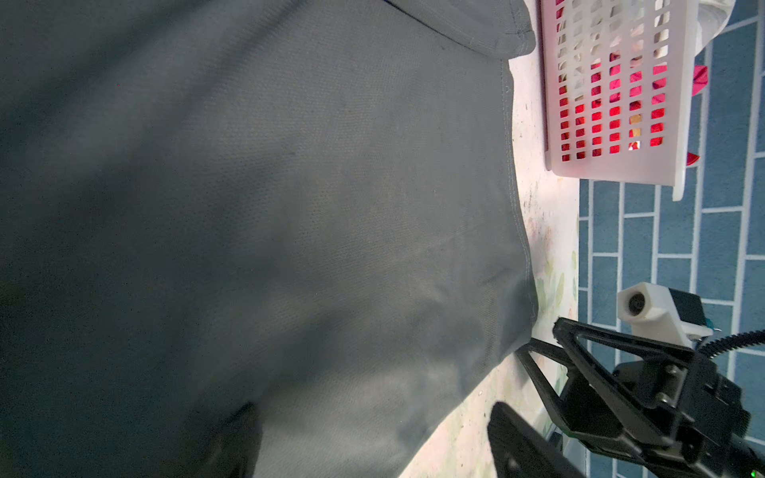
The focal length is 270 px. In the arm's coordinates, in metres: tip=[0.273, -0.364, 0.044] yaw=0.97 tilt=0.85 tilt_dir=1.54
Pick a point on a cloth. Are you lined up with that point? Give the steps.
Cloth: at (264, 234)
Where the gripper would land if lowered vertically: (322, 385)
Error right in the picture ~ -0.024 m
Error up in the picture ~ 0.059 m
Picture right, in the arm's axes = (cos(yaw), sin(yaw)) = (cos(0.97), sin(0.97)) = (0.565, 0.825)
Picture up, in the arm's axes = (-sin(yaw), cos(yaw)) = (-0.825, 0.565)
Move = error right * picture right + error up * picture up = -0.024 * (0.565, 0.825) + 0.059 * (-0.825, 0.565) = (-0.062, 0.014) m
New position = tip + move = (0.273, -0.364) + (-0.062, 0.014) = (0.211, -0.350) m
Length of the move = sqrt((-0.062)**2 + 0.014**2) = 0.064 m
Lined up (within 0.02 m)? 0.064 >= 0.02, so no
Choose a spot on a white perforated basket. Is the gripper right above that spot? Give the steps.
White perforated basket: at (617, 45)
Where the gripper would land if lowered vertically: (322, 385)
Error right in the picture ~ 0.268 m
Error up in the picture ~ 0.221 m
Picture right, in the arm's axes = (cos(yaw), sin(yaw)) = (cos(0.97), sin(0.97)) = (0.565, 0.825)
Picture up, in the arm's axes = (-sin(yaw), cos(yaw)) = (-0.825, 0.565)
Move = error right * picture right + error up * picture up = 0.268 * (0.565, 0.825) + 0.221 * (-0.825, 0.565) = (-0.031, 0.346) m
New position = tip + move = (0.273, -0.364) + (-0.031, 0.346) = (0.242, -0.018) m
Length of the move = sqrt((-0.031)**2 + 0.346**2) = 0.347 m
Lined up (within 0.02 m)? 0.347 >= 0.02, so no
